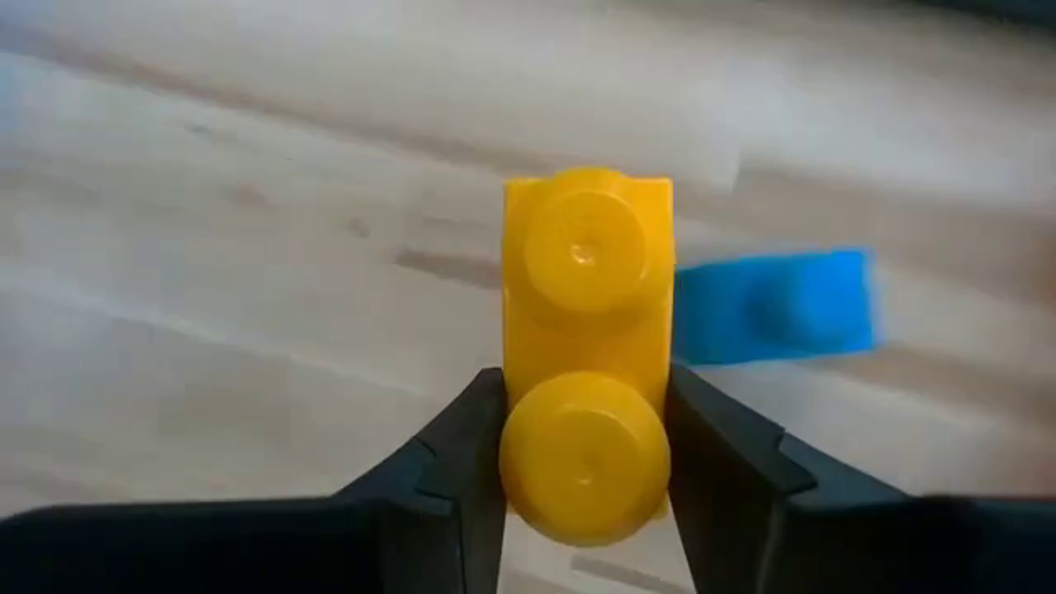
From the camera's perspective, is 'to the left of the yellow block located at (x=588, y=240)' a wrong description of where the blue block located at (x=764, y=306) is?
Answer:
yes
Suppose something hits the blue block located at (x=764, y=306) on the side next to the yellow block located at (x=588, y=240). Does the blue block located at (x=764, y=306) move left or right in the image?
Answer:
right
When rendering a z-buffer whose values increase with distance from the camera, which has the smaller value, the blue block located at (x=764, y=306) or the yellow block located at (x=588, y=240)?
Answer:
the yellow block
